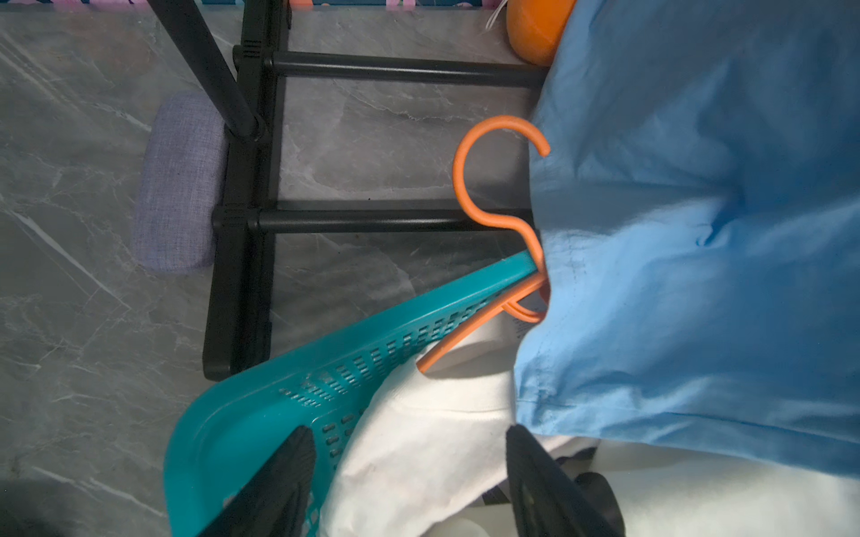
1. gripper to the orange plush toy near column 535, row 17: go left or go right?
Right.
2. Whether the teal basket near column 315, row 386 is to the gripper's right. Write 1 for yes and 0 for no.
0
3. how far till the fingertips are even with the orange plush toy near column 535, row 17
Roughly 12.2 inches.
4. From this vantage point, how far off is the teal basket near column 315, row 386?
Roughly 6.8 inches.
